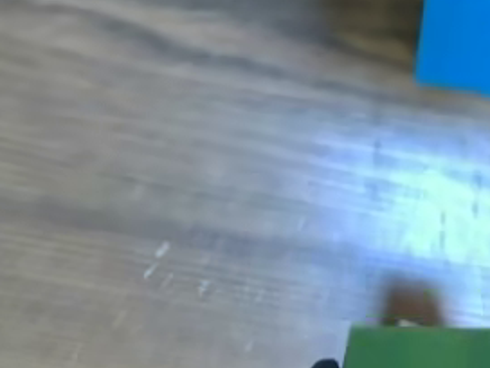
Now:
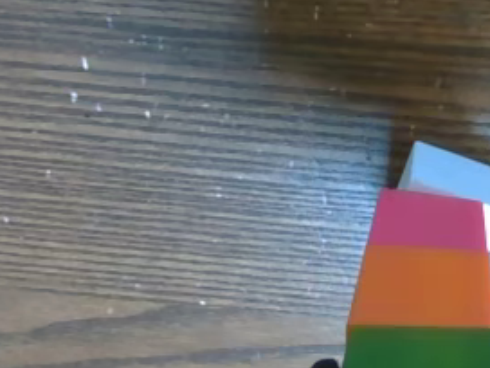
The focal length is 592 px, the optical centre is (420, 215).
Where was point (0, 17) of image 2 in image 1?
[105, 215]
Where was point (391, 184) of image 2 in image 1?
hidden
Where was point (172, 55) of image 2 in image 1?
[227, 250]
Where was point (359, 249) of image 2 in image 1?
out of view
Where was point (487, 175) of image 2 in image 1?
hidden
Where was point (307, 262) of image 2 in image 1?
out of view
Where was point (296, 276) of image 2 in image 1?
out of view
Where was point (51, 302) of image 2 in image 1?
out of view
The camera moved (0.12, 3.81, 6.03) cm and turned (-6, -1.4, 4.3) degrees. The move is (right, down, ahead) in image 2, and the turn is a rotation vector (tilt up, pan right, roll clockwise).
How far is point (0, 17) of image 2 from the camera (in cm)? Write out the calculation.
Match in image 1: (105, 215)
Lens distortion: too large to triangulate
Depth ≈ 15.4 cm
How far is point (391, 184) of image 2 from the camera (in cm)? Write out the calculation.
Match in image 1: hidden, so can't triangulate
Depth ≈ 17.2 cm
